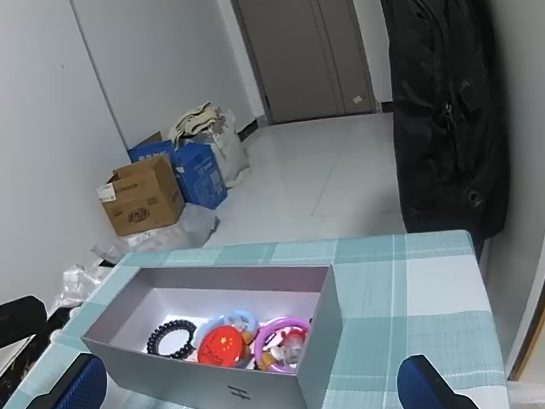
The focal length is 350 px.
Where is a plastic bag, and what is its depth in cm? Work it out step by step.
Position in the image: (195, 224)
Endpoints: (109, 261), (216, 216)
Apparent size = √((216 - 109)² + (261 - 216)²) = 116 px
True size ≈ 44.8 cm
Depth = focal length × true size / apparent size = 350 × 44.8 / 116 = 135.2 cm
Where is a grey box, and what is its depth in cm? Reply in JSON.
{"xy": [154, 296], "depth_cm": 33.0}
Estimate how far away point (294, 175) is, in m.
1.65
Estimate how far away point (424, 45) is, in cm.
31.4
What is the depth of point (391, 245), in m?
0.34
